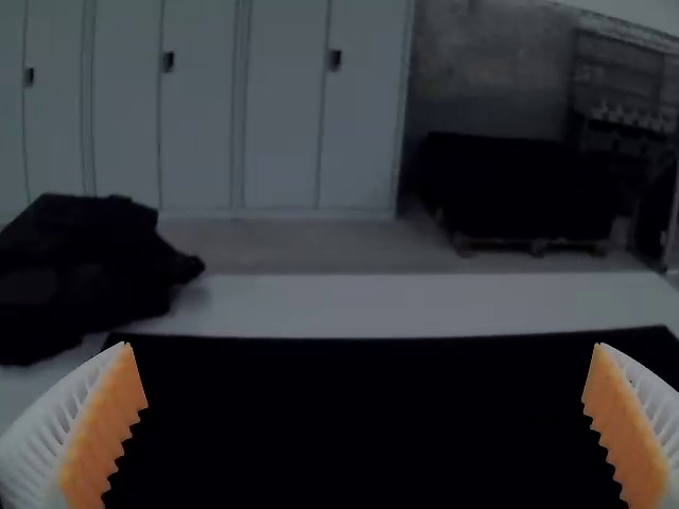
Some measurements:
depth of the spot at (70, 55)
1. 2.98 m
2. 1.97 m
1. 2.98 m
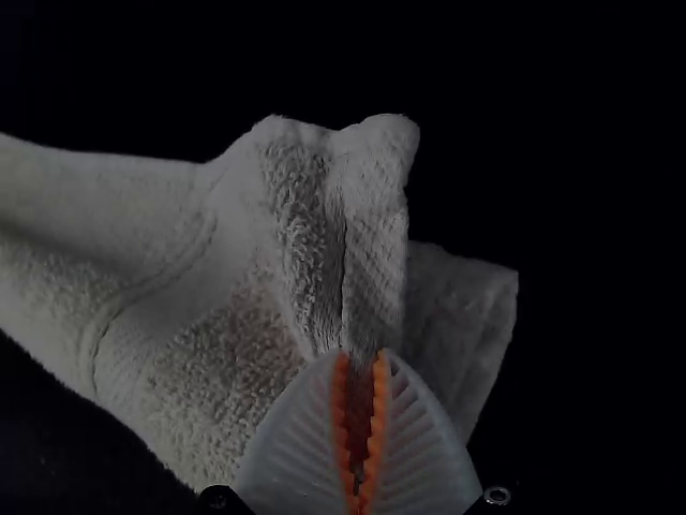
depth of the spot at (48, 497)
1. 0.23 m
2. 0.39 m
1. 0.23 m
